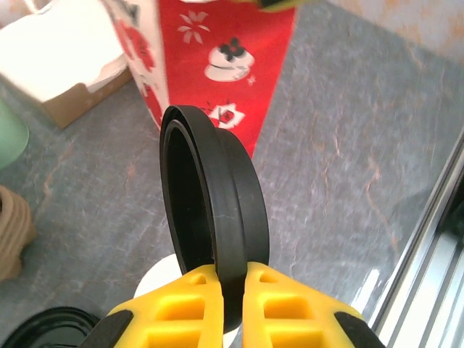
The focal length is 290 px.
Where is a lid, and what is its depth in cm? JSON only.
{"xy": [212, 190], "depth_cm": 7.9}
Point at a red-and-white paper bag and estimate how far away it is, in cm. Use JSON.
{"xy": [212, 56], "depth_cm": 22.4}
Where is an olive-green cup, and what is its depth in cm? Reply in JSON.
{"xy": [13, 130], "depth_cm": 38.7}
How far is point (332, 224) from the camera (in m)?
0.384
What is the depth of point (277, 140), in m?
0.442
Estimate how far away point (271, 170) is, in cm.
41.7
